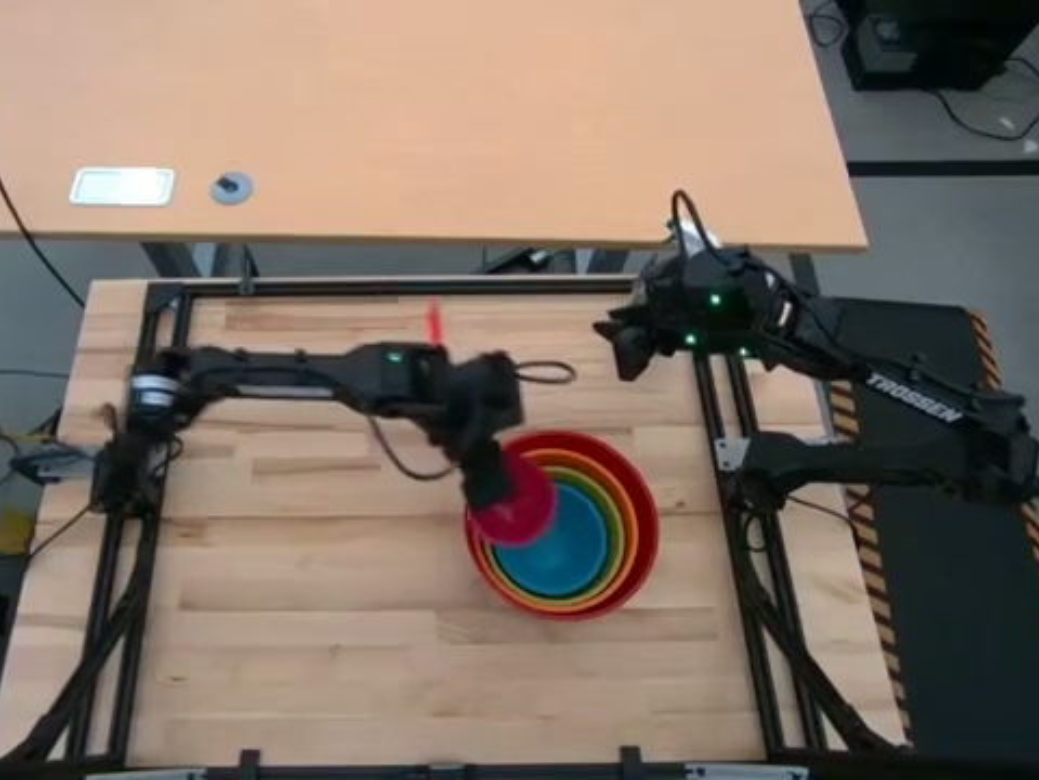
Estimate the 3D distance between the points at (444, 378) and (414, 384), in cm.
4.4
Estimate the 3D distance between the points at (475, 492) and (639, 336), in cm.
25.3
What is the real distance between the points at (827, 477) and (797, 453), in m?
0.046
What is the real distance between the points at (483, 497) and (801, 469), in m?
0.423
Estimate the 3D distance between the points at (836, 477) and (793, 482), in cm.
5.4
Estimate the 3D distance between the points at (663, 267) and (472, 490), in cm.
32.5
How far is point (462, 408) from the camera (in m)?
0.740
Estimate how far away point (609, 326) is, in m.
0.835
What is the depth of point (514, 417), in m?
0.805
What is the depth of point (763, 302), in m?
0.685
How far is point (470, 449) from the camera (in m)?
0.818
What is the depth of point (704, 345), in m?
0.759
